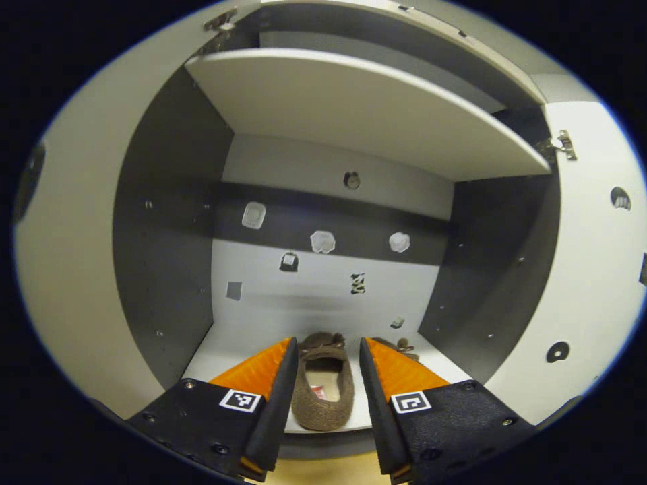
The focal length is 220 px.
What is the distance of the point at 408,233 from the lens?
0.415 m

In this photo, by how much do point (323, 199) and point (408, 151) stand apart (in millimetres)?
178

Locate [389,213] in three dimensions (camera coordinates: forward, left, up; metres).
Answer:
(0.402, -0.128, 0.065)

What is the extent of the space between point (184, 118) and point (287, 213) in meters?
0.251

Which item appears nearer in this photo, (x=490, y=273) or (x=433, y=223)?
(x=490, y=273)

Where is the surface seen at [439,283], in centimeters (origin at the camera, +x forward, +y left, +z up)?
(43.5, -26.3, -10.5)

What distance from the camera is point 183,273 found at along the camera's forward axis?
25.4 centimetres

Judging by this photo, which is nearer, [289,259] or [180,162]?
[180,162]

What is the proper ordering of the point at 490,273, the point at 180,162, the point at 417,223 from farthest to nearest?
the point at 417,223, the point at 490,273, the point at 180,162

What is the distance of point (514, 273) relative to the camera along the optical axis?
0.244 m

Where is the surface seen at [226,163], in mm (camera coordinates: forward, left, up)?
(342, 177, 163)

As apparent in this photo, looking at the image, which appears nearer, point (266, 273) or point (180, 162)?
point (180, 162)

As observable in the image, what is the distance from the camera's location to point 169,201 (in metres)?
0.193

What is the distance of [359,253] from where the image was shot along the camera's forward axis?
0.408 meters

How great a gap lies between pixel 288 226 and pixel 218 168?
0.568 feet

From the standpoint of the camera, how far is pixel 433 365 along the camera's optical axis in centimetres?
33.1

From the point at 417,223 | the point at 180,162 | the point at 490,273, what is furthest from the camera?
the point at 417,223

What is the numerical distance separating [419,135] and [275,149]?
243mm

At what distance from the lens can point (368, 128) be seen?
26.0 cm

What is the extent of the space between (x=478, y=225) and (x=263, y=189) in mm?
412

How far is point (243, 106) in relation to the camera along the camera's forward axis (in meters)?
0.226

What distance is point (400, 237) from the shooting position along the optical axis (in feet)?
1.358

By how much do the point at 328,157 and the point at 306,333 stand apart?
1.296 ft
